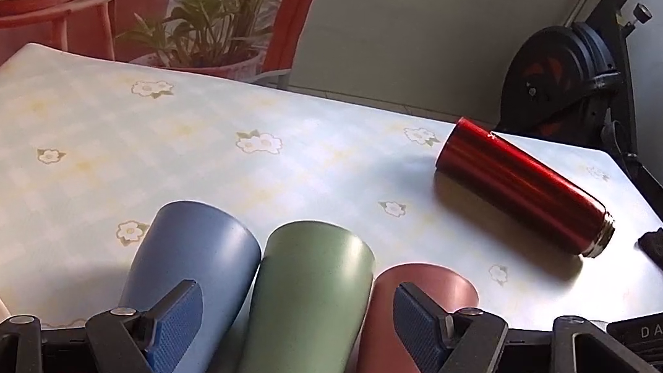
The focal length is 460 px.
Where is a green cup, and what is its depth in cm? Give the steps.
Location: (316, 269)
Endpoints: (249, 308), (356, 334)
Size in the image = √((356 - 249)² + (334 - 308)²) = 110 px
Actual size ≈ 6.1 cm
Depth = focal length · actual size / size in the image = 460 · 6.1 / 110 = 25.5 cm
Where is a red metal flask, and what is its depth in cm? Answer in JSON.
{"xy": [484, 162], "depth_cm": 43.2}
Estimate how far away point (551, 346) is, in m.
0.082
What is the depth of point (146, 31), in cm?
88.0
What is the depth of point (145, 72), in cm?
49.7
